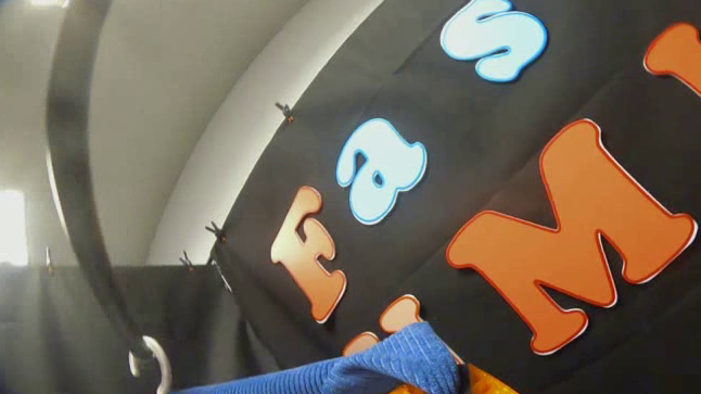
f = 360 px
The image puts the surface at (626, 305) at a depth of 0.42 meters.
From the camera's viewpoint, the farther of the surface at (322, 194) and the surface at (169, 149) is the surface at (169, 149).
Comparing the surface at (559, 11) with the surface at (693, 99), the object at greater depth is the surface at (559, 11).
